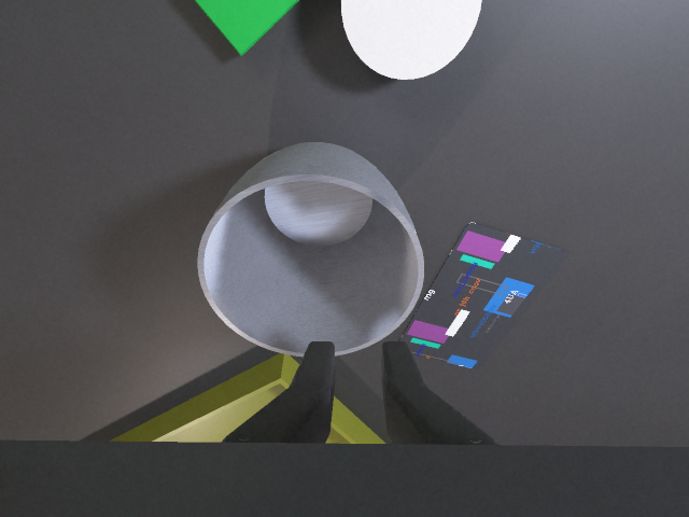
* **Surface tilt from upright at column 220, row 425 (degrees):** 90
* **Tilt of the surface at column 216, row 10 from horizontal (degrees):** 0
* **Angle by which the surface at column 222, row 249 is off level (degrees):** 85
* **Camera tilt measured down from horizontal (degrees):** 56
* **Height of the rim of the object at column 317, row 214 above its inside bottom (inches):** 2
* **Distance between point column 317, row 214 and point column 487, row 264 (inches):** 3
